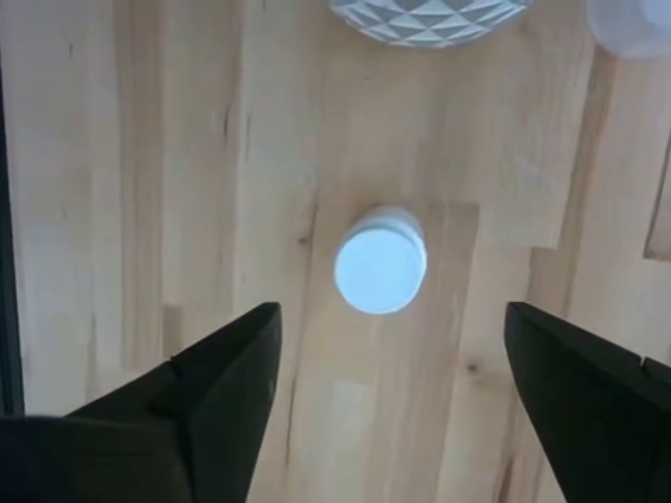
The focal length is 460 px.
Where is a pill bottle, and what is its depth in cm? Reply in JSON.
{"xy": [380, 261], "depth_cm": 18.2}
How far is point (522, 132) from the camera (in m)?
0.233
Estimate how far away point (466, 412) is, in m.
0.269
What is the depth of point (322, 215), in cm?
25.2
